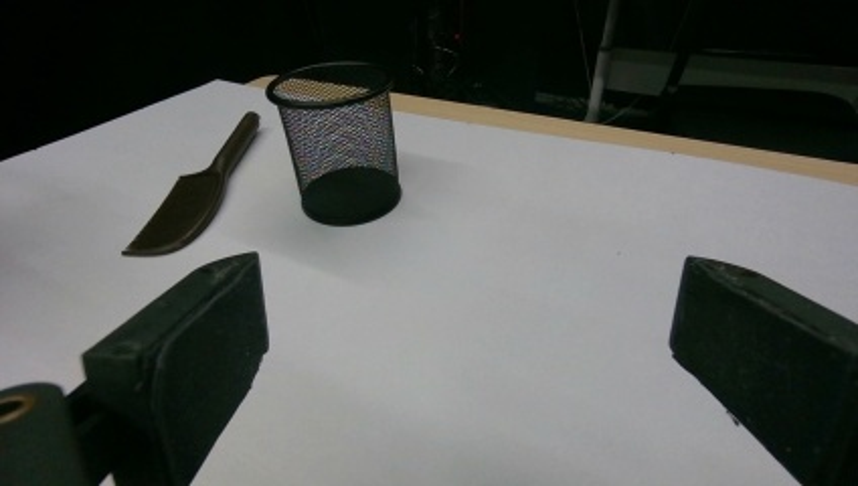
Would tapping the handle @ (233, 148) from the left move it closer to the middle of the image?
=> Yes.
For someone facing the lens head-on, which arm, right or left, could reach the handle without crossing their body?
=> Right.
